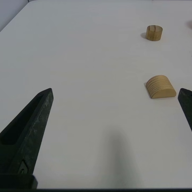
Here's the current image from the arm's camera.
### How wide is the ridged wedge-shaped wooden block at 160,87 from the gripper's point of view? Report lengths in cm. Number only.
3.7

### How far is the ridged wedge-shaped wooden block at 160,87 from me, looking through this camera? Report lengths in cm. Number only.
23.5

